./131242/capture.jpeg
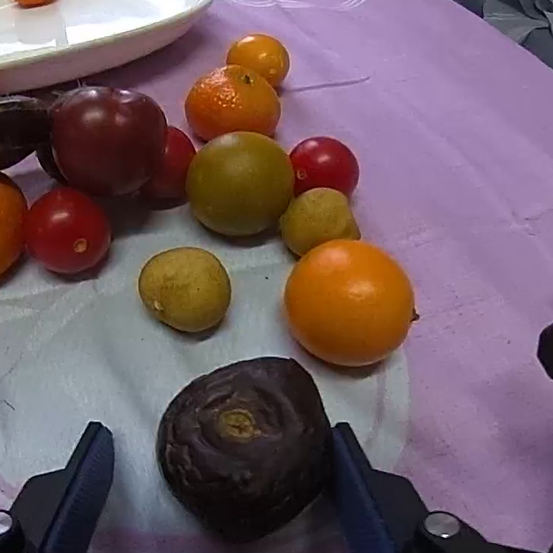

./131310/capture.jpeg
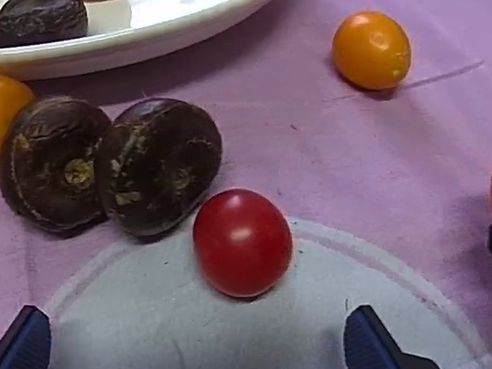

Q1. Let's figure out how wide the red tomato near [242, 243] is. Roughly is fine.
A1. 3 cm

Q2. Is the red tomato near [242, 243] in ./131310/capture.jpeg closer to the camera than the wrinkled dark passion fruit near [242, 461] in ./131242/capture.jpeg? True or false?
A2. False

